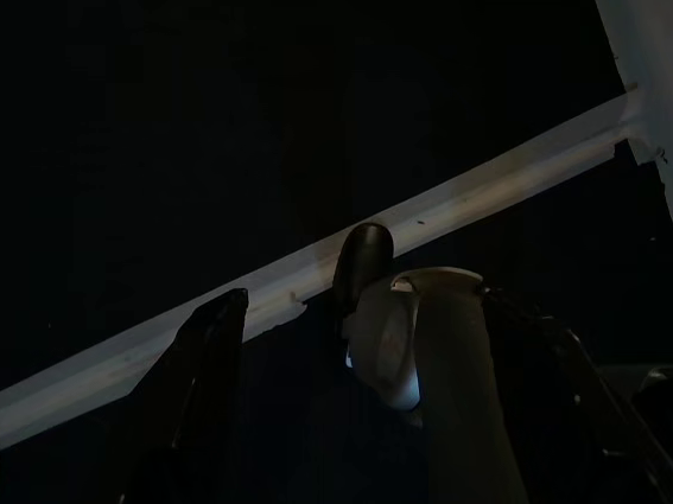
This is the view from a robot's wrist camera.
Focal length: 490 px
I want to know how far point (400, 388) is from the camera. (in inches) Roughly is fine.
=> 12 inches
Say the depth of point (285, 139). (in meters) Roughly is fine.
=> 0.60 meters
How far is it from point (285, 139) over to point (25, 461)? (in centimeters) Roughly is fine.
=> 53 centimeters
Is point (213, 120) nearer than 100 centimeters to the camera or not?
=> yep
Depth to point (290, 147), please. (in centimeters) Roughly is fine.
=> 60 centimeters
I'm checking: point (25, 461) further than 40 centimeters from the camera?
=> yep
